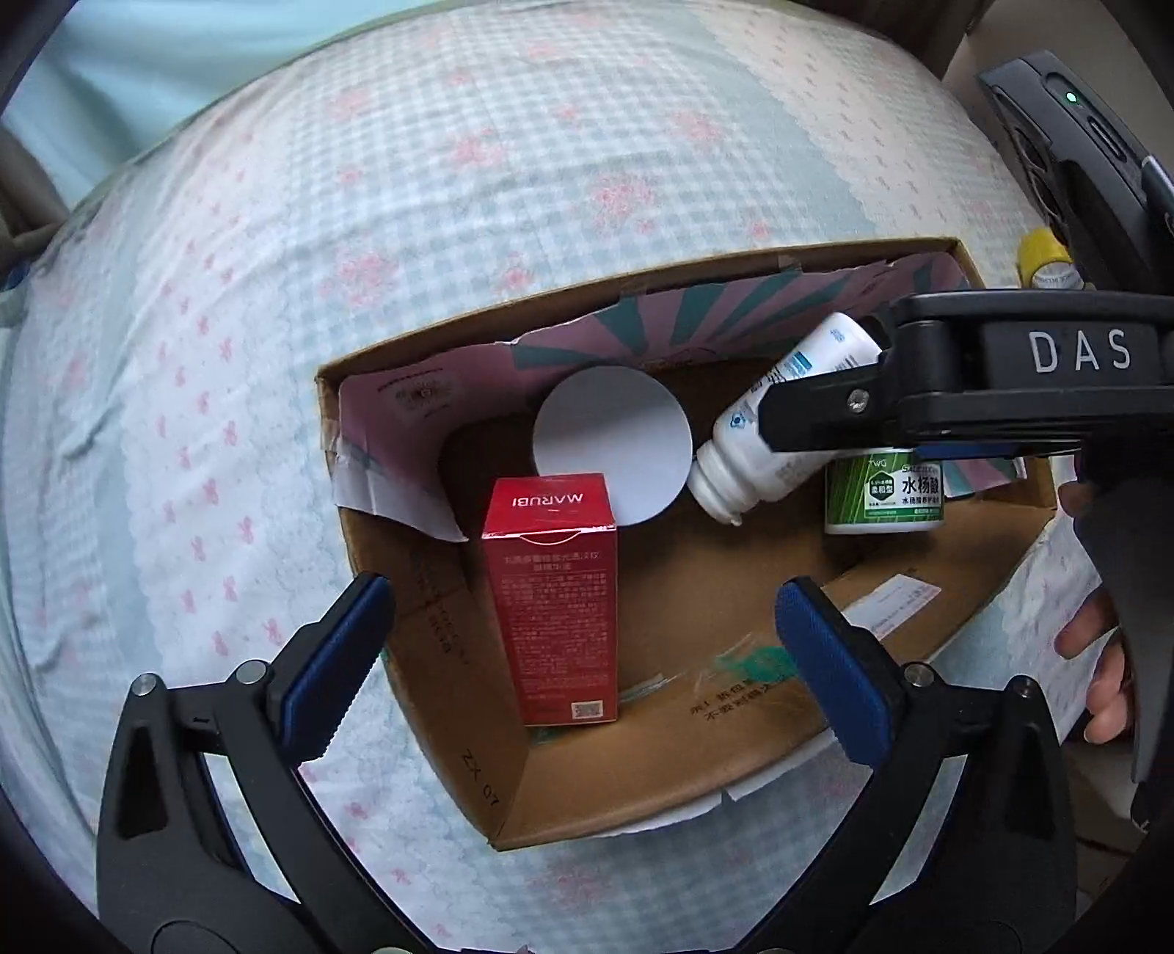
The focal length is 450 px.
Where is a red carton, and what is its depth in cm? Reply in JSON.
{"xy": [548, 538], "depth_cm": 13.2}
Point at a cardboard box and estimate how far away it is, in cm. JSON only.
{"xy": [698, 584], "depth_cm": 21.6}
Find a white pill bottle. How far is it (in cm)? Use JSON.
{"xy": [735, 472], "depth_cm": 19.0}
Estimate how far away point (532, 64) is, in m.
0.274
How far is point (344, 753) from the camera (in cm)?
18.1
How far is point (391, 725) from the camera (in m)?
0.189
